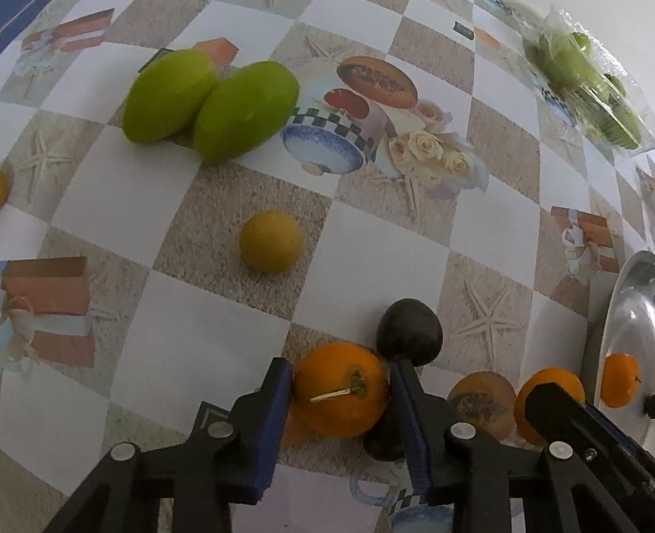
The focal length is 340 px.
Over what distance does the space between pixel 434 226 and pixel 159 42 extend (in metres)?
0.21

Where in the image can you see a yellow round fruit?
(271, 242)

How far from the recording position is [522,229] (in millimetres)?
185

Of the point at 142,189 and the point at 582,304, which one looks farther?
the point at 582,304

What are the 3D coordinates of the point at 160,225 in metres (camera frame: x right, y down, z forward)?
(-0.076, -0.019, 0.138)

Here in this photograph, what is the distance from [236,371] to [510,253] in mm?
164

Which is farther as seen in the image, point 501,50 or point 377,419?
point 501,50

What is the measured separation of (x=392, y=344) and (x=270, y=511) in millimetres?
94

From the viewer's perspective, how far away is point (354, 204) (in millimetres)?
162

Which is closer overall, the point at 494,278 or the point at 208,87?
the point at 208,87

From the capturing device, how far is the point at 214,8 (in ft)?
0.57

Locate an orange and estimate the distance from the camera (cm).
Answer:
(340, 389), 11.0 cm

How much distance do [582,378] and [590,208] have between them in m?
0.14

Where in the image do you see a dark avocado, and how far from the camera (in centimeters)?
(409, 338), 13.0 centimeters

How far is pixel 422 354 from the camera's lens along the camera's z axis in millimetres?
132

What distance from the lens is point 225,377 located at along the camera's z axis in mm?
130

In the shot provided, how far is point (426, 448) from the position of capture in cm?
7.0

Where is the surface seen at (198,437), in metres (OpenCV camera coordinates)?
(-0.034, 0.044, 0.074)

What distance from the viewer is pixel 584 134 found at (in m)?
0.24

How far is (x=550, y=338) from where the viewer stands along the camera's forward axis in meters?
0.17
